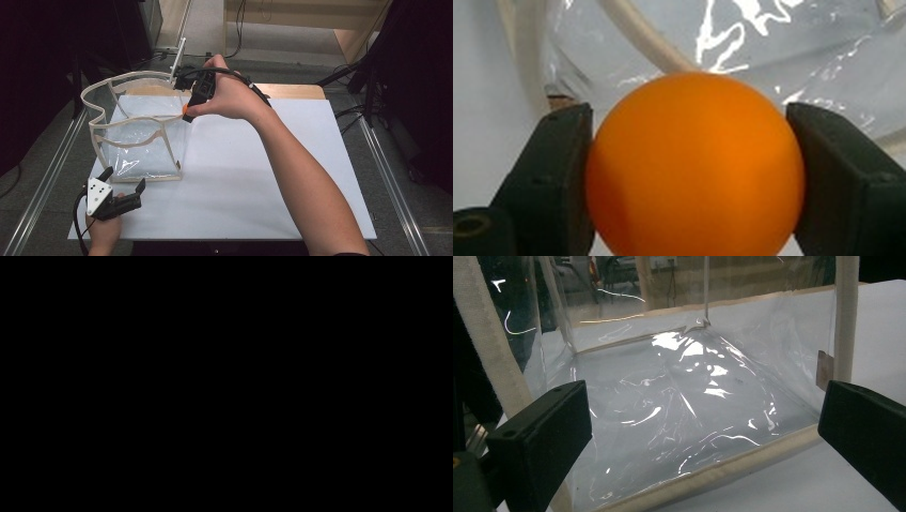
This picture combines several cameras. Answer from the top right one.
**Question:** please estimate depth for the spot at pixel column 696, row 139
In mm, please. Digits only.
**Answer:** 88

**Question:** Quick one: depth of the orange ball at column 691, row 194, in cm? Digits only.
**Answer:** 8.5

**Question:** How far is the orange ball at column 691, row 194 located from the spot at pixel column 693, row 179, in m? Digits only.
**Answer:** 0.003

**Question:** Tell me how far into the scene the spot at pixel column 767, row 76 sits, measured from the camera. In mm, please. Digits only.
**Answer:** 330

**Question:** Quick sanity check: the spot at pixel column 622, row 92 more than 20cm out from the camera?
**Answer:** yes

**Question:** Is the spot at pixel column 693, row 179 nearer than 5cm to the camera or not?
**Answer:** no

